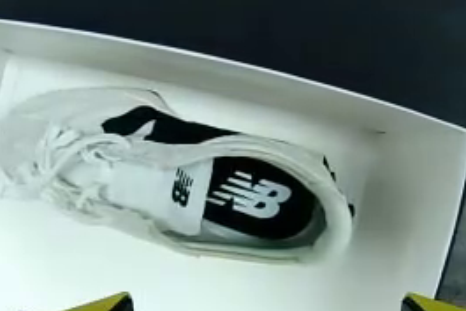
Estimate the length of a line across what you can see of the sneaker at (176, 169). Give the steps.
Physical span ≈ 8.3 cm
Endpoints: (154, 241), (191, 123)
Span in pixels = √((191 − 154)² + (241 − 123)²) = 124 px
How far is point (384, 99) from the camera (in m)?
0.327
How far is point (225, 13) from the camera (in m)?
0.310
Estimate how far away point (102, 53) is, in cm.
21.7
